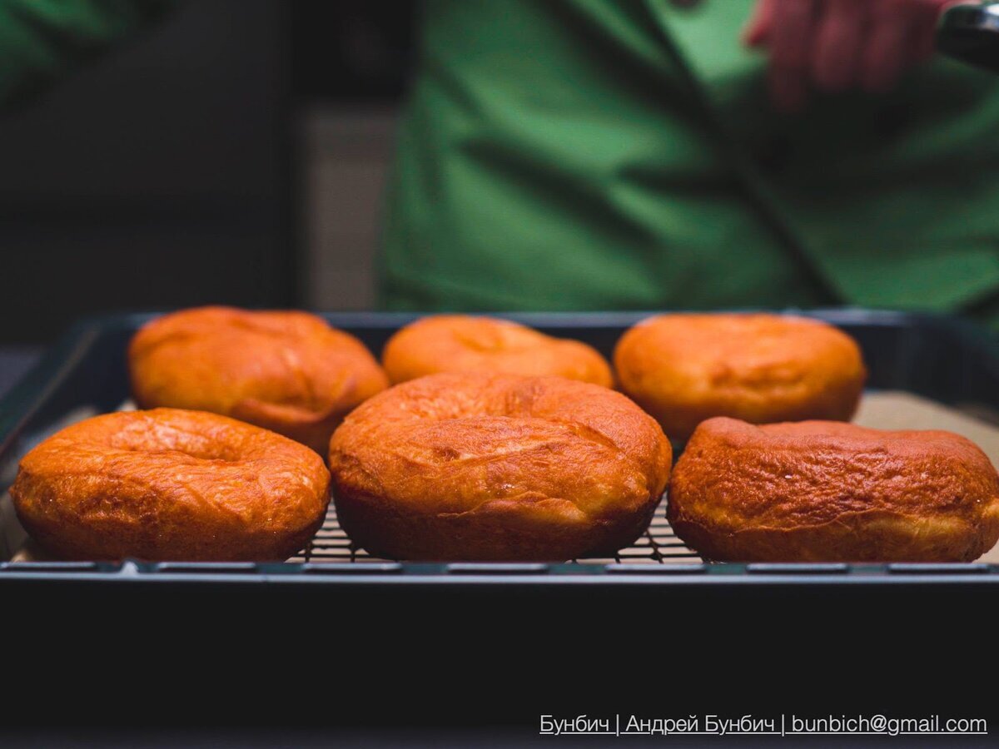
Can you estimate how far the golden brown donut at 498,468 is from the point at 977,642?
approximately 132 millimeters
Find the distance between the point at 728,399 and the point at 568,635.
approximately 150 millimeters
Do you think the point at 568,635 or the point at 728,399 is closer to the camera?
the point at 568,635
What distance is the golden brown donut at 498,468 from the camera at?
approximately 442 millimeters
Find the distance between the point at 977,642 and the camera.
approximately 408 millimeters
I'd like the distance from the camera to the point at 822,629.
approximately 405 millimeters
